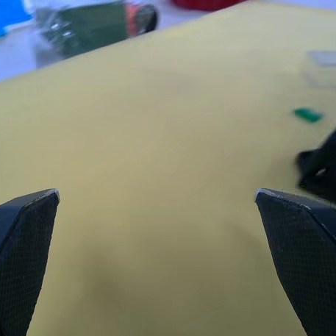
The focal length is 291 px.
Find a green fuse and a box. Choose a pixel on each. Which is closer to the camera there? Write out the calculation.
Green fuse: at (307, 113), depth ≈ 23.8 cm
Box: at (334, 170), depth ≈ 16.1 cm
Depths: 16.1 < 23.8
Closer to the camera: box
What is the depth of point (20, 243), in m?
0.07
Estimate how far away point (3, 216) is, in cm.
7.1
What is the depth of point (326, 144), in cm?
16.5
